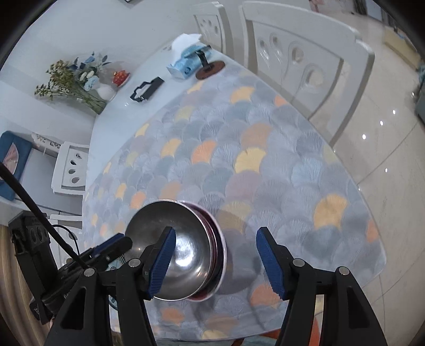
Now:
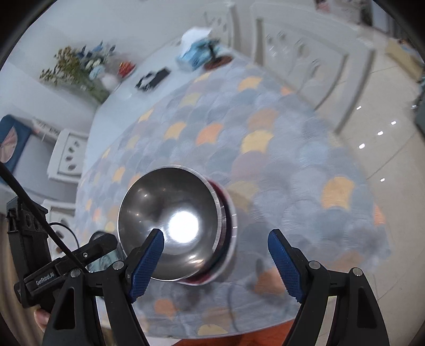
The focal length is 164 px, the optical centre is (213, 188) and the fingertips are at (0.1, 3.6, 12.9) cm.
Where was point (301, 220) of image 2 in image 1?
[293, 239]
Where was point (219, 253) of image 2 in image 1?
[216, 271]
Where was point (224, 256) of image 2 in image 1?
[220, 274]
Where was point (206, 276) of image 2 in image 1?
[205, 292]
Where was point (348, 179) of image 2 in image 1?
[341, 197]
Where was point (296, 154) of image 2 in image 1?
[289, 172]
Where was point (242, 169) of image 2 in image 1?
[236, 189]
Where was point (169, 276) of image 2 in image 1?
[172, 296]
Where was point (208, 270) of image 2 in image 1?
[207, 287]
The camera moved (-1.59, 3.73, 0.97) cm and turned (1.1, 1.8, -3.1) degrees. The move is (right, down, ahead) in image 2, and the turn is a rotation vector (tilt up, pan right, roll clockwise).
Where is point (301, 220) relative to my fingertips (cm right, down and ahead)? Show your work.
In image 1: (293, 239)
Lens distortion: too large to triangulate
Estimated depth: about 19.1 cm
Right of the camera: about 11.5 cm
Down from the camera: about 4.2 cm
Offset = (right, down, depth) - fingertips = (11.5, 4.2, 19.1) - (0.1, 3.6, 12.9) = (11.4, 0.6, 6.2) cm
If I closed now, would that point be between the fingertips? no
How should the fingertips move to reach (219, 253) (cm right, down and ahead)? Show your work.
In image 1: (216, 271)
Lens distortion: too large to triangulate
Estimated depth: about 14.9 cm
Right of the camera: about 0.5 cm
Down from the camera: about 6.2 cm
Offset = (right, down, depth) - fingertips = (0.5, 6.2, 14.9) - (0.1, 3.6, 12.9) = (0.4, 2.6, 2.0) cm
If I closed now, would that point be between the fingertips? no
